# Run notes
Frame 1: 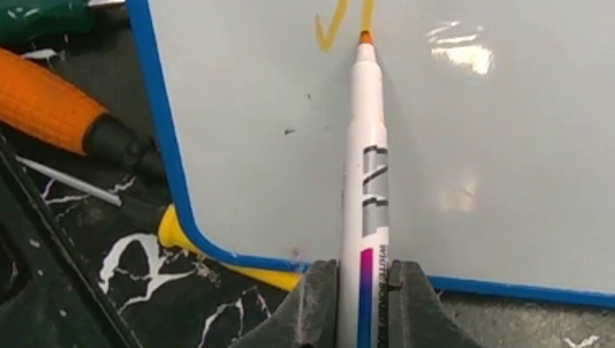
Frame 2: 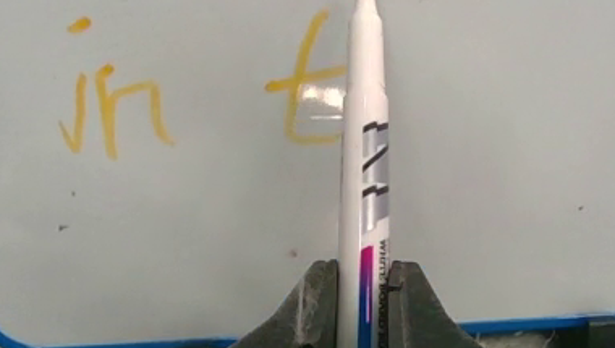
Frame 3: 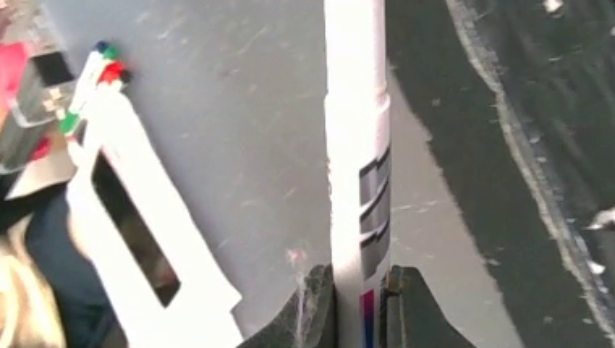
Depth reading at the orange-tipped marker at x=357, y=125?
10.5 cm.
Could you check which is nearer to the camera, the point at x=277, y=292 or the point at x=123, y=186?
The point at x=277, y=292.
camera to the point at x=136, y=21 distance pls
53.9 cm.
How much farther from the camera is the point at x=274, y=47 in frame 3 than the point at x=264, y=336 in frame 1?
31.7 cm.
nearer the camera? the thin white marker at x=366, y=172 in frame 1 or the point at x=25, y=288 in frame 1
The thin white marker at x=366, y=172 in frame 1.
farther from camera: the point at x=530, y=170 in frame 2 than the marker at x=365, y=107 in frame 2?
Yes.
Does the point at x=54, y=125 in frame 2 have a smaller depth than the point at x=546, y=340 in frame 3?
Yes.
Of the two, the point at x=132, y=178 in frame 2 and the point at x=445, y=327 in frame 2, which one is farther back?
The point at x=132, y=178 in frame 2.
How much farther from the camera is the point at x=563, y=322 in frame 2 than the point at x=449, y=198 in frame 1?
4.0 cm.
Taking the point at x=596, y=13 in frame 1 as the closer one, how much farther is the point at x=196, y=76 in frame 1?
3.8 cm.
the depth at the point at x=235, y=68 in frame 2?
19.9 cm.
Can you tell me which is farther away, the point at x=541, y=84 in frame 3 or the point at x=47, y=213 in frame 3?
The point at x=47, y=213 in frame 3.
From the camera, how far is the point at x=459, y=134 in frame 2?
20.8 cm.
